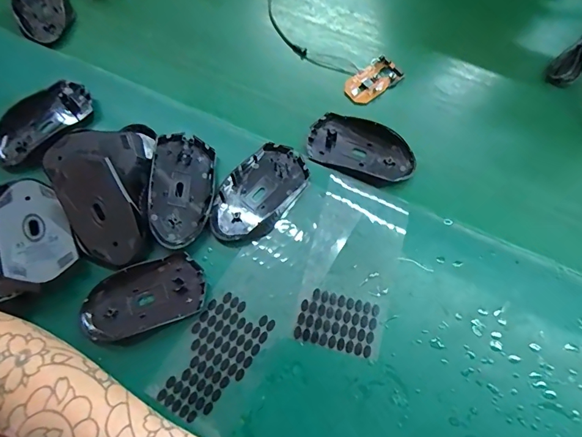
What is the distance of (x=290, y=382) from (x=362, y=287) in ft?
0.351

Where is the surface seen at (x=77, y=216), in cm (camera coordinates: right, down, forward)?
(-19.9, -0.1, 37.3)

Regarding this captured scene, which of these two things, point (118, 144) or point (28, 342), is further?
point (118, 144)

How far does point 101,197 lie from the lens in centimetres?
36.8

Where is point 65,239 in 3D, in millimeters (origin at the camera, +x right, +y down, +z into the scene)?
(-211, 19, 374)

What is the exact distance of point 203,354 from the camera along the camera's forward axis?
0.359 metres

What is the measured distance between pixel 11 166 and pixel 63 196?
106 millimetres

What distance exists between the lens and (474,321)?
0.366 metres

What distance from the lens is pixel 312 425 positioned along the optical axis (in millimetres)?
340

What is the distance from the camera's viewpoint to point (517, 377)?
13.84 inches

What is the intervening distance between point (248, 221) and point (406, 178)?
0.556ft

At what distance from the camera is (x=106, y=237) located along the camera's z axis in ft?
1.226

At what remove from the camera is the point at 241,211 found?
0.399 m

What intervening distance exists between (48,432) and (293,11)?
49.2 centimetres

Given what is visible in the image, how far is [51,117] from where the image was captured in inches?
17.45

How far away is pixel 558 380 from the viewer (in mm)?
351

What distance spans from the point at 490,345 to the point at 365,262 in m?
0.131

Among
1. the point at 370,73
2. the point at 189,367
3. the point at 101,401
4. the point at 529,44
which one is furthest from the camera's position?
the point at 529,44

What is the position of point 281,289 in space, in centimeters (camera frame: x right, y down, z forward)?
(-0.9, 6.7, 37.8)

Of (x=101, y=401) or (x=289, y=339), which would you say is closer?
(x=101, y=401)

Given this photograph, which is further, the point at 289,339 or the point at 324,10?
the point at 324,10

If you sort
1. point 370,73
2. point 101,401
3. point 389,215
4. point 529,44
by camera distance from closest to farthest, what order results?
point 101,401 → point 389,215 → point 370,73 → point 529,44

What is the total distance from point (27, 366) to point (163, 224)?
15.2 cm
